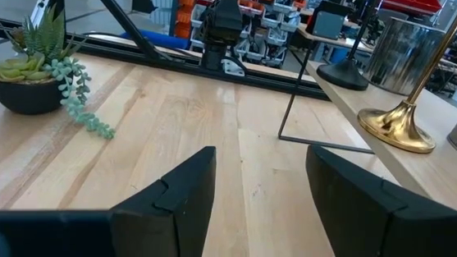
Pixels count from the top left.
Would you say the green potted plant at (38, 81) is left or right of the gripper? Left for the green potted plant at (38, 81).
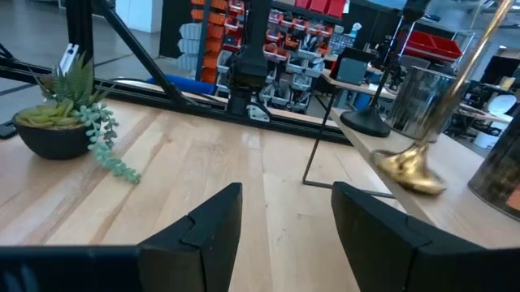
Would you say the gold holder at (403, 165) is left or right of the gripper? Right for the gold holder at (403, 165).
